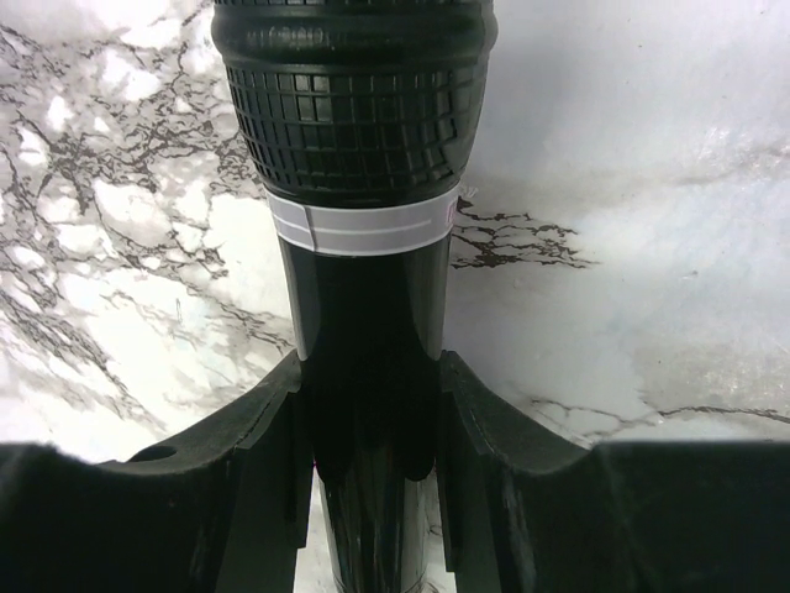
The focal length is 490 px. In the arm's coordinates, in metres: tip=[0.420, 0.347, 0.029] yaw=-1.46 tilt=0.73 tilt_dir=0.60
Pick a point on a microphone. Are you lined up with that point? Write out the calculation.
Microphone: pixel (358, 185)
Where the gripper would land, going straight down: (393, 351)
Error right in the image ≈ 0.022 m, after correcting for the viewing angle (in raw pixels, the point is left of the landing spot)
Error up in the image ≈ 0.053 m
Image right, in the arm's axes = (cos(yaw), sin(yaw)) = (cos(-1.46), sin(-1.46)) = (0.111, -0.994)
Image up, in the arm's axes = (-sin(yaw), cos(yaw)) = (0.994, 0.111)
Move = error right × image right + error up × image up = 0.022 × (0.111, -0.994) + 0.053 × (0.994, 0.111) = (0.055, -0.016) m
Goal = tip + move = (0.420, 0.347) + (0.055, -0.016) = (0.475, 0.331) m
Length of the move = √(0.055² + (-0.016)²) = 0.057 m
Lined up (within 0.02 m)? 0.057 ≥ 0.02, so no
